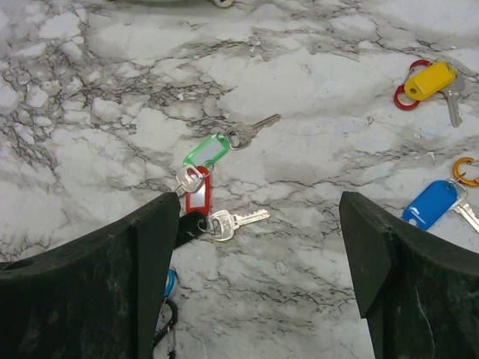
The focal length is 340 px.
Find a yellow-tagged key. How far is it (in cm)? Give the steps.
Position in the image: (438, 75)
Opposite edges: (423, 70), (436, 91)
Size in the image = √((436 − 423)² + (91 − 70)²) = 25 px
Actual size ≈ 2.2 cm
Depth = focal length × actual size ÷ size in the image = 340 × 2.2 ÷ 25 = 29.9 cm
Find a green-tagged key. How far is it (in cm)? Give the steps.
Position in the image: (214, 147)
Opposite edges: (193, 165), (225, 138)
Size in the image = √((225 − 193)² + (165 − 138)²) = 42 px
Actual size ≈ 3.9 cm
Depth = focal length × actual size ÷ size in the image = 340 × 3.9 ÷ 42 = 31.6 cm
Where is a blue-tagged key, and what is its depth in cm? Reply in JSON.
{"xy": [440, 194], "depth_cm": 26.1}
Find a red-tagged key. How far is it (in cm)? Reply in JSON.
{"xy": [198, 202], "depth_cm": 29.7}
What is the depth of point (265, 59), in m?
0.34
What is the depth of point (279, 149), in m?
0.30
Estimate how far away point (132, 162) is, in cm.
32.5
